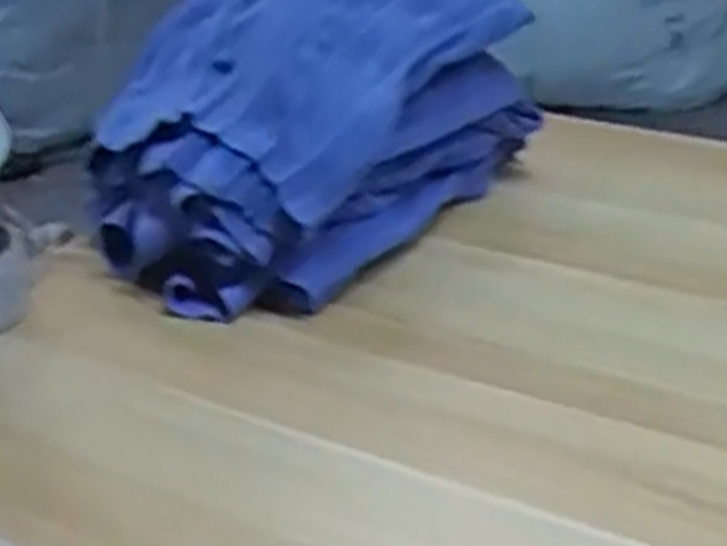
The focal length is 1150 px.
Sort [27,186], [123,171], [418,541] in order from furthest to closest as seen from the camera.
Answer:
[27,186]
[123,171]
[418,541]

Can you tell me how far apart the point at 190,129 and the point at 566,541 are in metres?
0.389

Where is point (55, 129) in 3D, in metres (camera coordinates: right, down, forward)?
(-0.612, -0.285, 2.297)

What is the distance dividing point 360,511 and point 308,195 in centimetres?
24.1

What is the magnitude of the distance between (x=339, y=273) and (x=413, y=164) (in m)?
0.095

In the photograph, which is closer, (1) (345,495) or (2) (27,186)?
(1) (345,495)

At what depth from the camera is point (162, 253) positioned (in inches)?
29.43

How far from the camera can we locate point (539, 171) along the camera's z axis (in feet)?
2.648

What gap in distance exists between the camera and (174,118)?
0.780 meters

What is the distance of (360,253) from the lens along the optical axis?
722mm

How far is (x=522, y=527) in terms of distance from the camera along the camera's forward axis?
0.476m

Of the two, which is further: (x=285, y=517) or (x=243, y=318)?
(x=243, y=318)

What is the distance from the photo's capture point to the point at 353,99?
711 mm

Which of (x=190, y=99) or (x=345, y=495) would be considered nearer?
(x=345, y=495)

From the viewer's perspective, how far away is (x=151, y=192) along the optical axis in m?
0.736

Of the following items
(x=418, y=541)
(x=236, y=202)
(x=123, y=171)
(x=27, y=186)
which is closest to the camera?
(x=418, y=541)

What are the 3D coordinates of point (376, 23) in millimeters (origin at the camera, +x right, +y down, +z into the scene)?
(9, -166, 771)

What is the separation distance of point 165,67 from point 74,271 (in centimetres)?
15.9

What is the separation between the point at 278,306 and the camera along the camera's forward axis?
71.0 cm

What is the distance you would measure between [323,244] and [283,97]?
0.363ft

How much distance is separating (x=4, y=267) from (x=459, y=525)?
372 mm

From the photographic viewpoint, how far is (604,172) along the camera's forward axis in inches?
30.79

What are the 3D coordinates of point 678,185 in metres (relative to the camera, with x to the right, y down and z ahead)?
(0.210, -0.059, 0.770)
